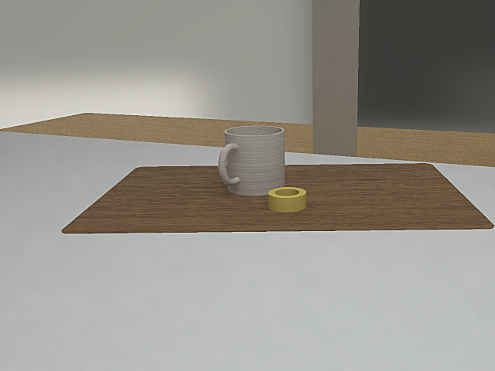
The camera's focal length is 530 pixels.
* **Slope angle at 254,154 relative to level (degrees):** 90
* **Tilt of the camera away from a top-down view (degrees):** 74
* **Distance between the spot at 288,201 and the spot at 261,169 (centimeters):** 8.6
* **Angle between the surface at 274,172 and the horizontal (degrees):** 89
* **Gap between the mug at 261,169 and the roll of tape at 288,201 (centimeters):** 3.5
